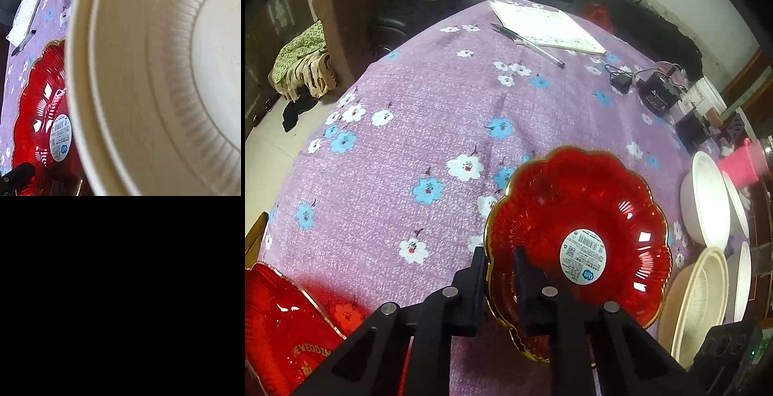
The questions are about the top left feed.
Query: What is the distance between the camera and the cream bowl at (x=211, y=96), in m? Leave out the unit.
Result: 0.072
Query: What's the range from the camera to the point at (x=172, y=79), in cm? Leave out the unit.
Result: 7.9
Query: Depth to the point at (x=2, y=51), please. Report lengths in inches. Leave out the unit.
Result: 52.8
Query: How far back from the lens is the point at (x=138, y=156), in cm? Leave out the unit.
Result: 5.6
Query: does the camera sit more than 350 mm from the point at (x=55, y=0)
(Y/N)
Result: N
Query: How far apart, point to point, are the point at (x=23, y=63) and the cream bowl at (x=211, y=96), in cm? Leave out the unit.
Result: 31.3
